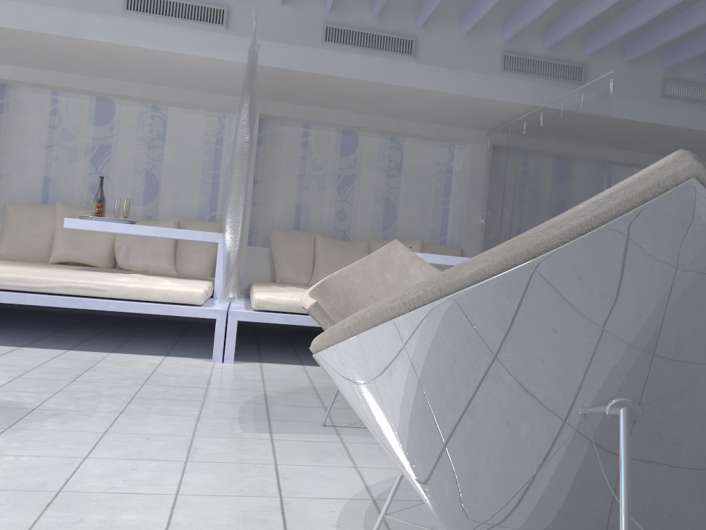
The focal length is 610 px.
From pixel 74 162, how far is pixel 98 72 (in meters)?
0.84

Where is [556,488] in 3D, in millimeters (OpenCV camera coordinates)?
(274, 302, 826)

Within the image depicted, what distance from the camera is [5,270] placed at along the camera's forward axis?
11.3 feet

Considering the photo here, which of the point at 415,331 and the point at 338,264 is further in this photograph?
the point at 338,264

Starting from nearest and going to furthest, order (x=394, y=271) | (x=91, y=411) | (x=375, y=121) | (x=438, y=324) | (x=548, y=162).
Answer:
(x=438, y=324) < (x=91, y=411) < (x=394, y=271) < (x=548, y=162) < (x=375, y=121)

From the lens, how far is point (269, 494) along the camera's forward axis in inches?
62.3

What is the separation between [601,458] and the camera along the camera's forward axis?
78cm

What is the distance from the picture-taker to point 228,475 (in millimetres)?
1688

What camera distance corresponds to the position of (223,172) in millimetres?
5577

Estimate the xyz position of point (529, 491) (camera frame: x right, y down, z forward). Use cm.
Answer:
(24, 31, 84)

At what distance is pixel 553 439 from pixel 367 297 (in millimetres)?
2025

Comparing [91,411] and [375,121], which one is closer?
[91,411]

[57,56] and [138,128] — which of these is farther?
[138,128]

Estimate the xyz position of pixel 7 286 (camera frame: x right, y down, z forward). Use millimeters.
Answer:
(-1832, 112, 3246)

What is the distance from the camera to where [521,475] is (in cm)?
83

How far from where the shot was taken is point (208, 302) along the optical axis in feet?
12.5

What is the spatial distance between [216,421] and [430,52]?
11.3 feet

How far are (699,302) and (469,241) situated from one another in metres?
5.19

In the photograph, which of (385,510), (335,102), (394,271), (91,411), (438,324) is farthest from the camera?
(335,102)

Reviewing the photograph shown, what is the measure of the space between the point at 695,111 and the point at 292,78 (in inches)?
131

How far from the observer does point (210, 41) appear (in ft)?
14.4

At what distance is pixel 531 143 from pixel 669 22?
126 centimetres

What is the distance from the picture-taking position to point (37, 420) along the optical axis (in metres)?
2.03
